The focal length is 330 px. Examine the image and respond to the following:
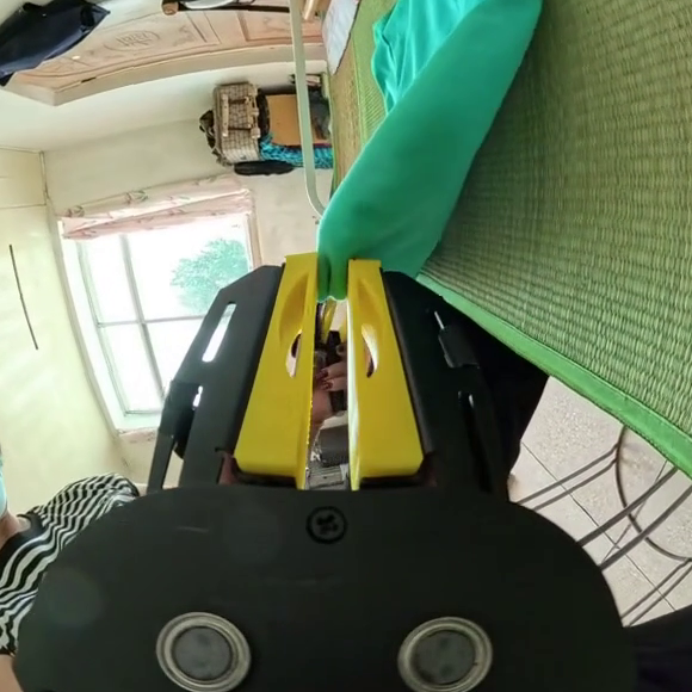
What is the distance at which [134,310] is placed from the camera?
120.16 inches

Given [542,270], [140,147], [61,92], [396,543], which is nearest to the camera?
[396,543]

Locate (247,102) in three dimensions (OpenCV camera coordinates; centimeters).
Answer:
(-60.6, -146.3, 160.5)

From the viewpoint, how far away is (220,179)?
236.4 centimetres

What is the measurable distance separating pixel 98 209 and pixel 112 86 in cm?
141.1

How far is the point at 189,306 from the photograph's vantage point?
3.077 metres

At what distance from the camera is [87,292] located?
286.4 centimetres

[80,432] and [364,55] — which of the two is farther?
[80,432]

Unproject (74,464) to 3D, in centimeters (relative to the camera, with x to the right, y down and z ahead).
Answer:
(-264.4, 136.1, 262.5)

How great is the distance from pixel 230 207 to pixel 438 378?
2851 mm

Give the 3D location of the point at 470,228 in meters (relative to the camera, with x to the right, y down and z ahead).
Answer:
(0.109, -0.097, 0.264)

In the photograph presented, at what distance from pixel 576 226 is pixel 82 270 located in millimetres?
3892

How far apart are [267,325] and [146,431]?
424.0 centimetres

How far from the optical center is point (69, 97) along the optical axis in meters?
1.183

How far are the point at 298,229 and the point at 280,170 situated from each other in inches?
22.53

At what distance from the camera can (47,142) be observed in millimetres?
1742

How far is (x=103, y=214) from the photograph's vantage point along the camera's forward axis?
2314 millimetres

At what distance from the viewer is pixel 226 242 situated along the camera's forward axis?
9.111 feet

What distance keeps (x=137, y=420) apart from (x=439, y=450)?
4429mm

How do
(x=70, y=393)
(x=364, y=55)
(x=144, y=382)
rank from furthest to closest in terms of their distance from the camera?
1. (x=144, y=382)
2. (x=70, y=393)
3. (x=364, y=55)

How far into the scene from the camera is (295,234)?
8.946ft

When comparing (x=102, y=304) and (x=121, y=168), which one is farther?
(x=102, y=304)

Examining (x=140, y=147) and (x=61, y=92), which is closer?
(x=61, y=92)
